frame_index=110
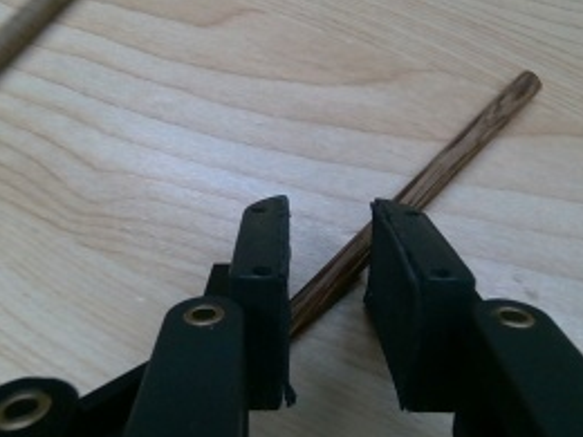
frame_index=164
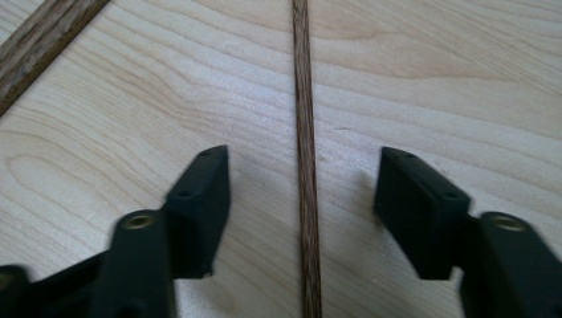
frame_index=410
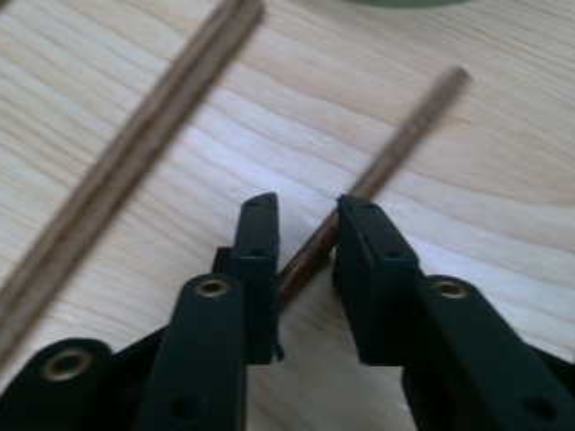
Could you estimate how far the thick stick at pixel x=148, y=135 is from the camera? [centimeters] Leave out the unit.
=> 11.8
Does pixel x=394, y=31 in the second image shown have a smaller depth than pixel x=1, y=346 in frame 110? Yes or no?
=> no
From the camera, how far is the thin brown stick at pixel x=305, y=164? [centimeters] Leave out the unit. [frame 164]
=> 11.3
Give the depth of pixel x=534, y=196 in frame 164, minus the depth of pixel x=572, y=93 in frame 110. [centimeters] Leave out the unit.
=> -2.8
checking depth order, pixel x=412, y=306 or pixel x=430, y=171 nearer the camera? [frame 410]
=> pixel x=412, y=306
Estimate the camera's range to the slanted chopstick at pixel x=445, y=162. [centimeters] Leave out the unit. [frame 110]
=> 12.7
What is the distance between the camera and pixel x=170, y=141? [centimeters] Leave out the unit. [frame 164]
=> 11.6
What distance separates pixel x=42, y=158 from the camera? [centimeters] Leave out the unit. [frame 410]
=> 11.8
